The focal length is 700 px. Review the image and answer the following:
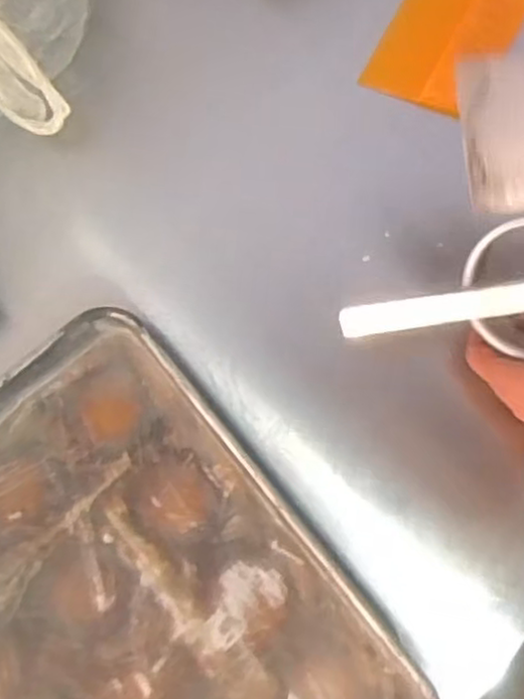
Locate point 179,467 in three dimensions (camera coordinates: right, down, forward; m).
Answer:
(-0.063, 0.088, 0.600)

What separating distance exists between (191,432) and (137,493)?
2.42 inches

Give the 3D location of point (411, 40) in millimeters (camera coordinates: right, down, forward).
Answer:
(139, -287, 594)

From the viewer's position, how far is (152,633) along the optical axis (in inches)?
23.43

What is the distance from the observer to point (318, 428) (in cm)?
66.9

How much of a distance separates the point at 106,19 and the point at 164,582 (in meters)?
0.50

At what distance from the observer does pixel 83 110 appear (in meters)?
0.64

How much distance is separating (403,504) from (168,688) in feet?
0.76

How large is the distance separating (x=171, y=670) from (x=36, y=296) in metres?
0.32

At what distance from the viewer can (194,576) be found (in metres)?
0.59

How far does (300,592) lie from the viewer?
58.9 centimetres

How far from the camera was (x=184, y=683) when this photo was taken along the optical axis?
0.59 m

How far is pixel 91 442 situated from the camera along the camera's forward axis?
60.4 centimetres

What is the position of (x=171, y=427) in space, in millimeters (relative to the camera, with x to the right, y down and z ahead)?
(-71, 57, 603)

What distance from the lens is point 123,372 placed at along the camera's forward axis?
0.61 m

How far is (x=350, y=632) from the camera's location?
583 millimetres
